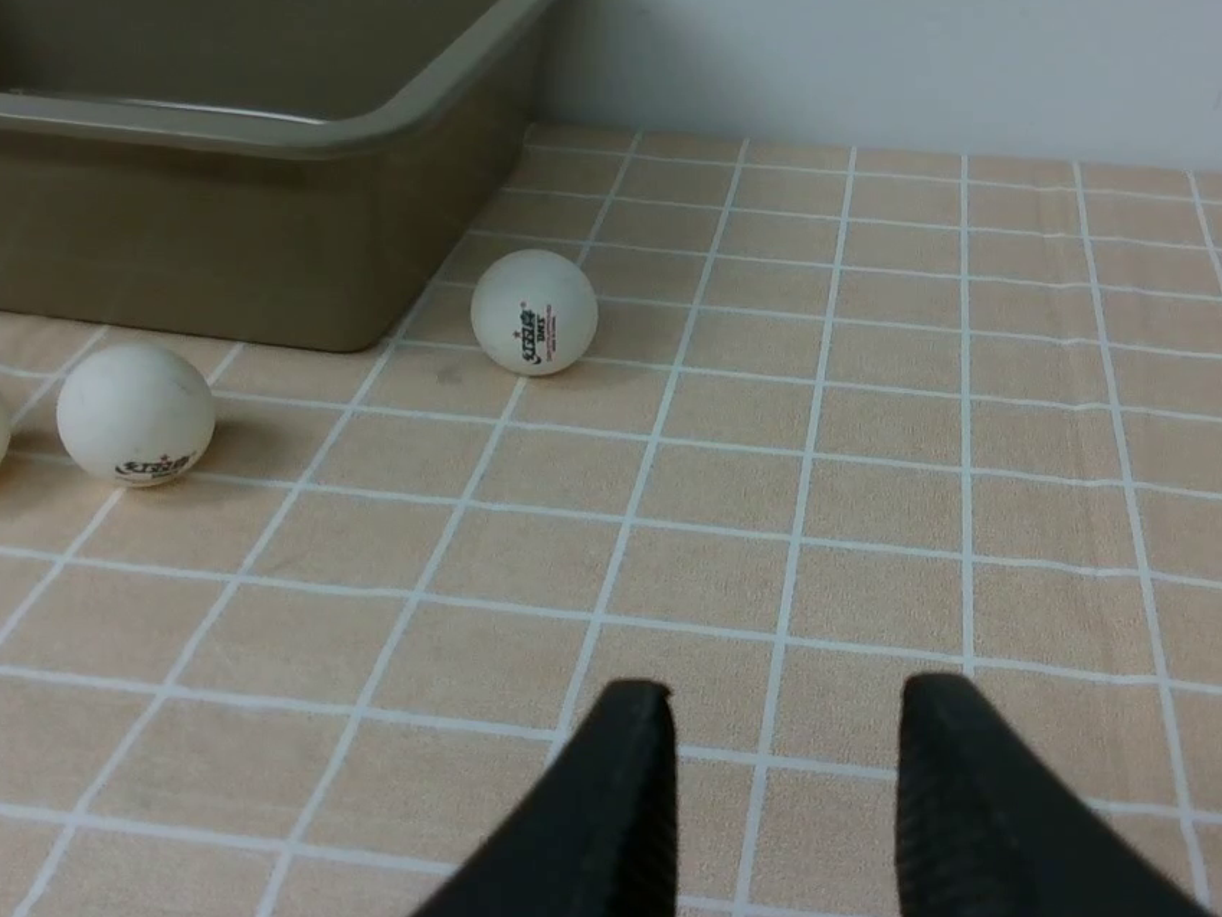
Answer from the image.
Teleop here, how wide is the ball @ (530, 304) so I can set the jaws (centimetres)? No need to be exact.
approximately 4 centimetres

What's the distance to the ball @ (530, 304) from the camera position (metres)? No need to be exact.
approximately 0.40 metres

